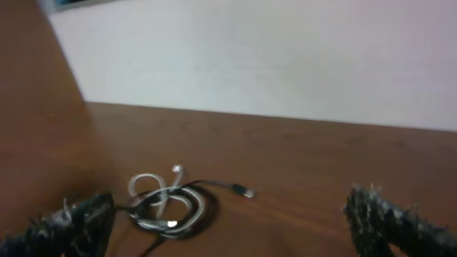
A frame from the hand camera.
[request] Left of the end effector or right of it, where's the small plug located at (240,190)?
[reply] right
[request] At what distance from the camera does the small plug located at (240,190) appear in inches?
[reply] 15.9 inches
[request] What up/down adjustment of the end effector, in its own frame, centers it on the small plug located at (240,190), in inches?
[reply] 7.7 inches down
